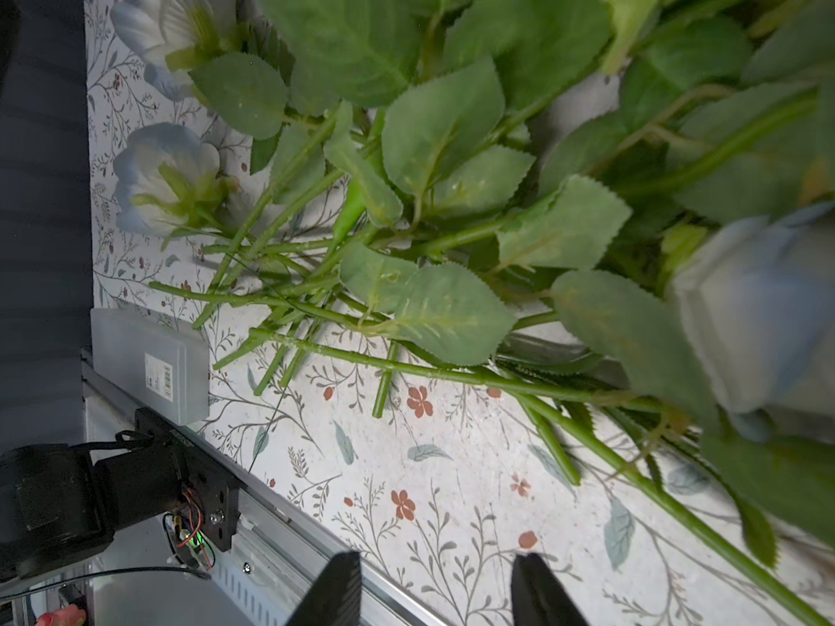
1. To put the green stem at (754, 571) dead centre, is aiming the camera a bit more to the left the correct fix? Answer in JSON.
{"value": "no"}
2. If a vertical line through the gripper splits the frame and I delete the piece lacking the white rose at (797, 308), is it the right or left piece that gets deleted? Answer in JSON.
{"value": "left"}
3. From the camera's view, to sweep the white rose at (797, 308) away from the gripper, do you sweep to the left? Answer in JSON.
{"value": "no"}
